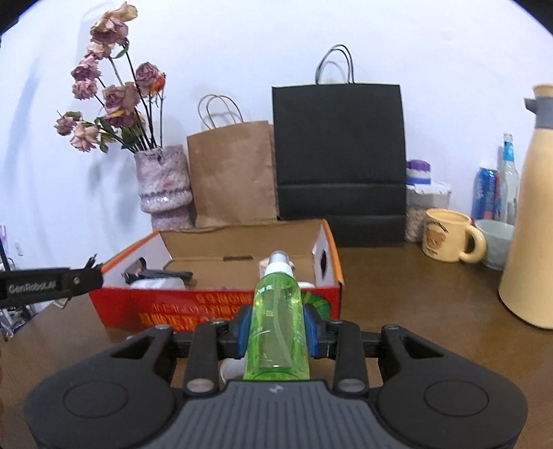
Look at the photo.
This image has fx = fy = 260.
### Which one is more in the foreground, pixel (211, 221) or pixel (345, 122)? Answer in a sentence.
When pixel (211, 221) and pixel (345, 122) are compared by distance to the camera, the closer is pixel (345, 122).

### How much is the distance from pixel (211, 221) to pixel (368, 390)? Answer in a sentence.
Measured point to point, pixel (211, 221) and pixel (368, 390) are 57.3 cm apart.

### Find the distance between pixel (81, 147) and the camera. Answer in a sentence.
Along the camera's viewing axis, pixel (81, 147) is 40.4 cm out.

### Which one is farther, camera-wise: pixel (368, 390) or pixel (286, 241)? Answer in a sentence.
Out of pixel (368, 390) and pixel (286, 241), the one further from the camera is pixel (286, 241).

### How far does pixel (345, 122) sit from pixel (423, 100)? Answer in a sentence.
The real-world distance between pixel (423, 100) and pixel (345, 122) is approximately 24.9 cm.

### How distant is pixel (81, 147) from pixel (399, 75)? Answer in a sentence.
From pixel (399, 75) to pixel (81, 147) it is 72.9 cm.

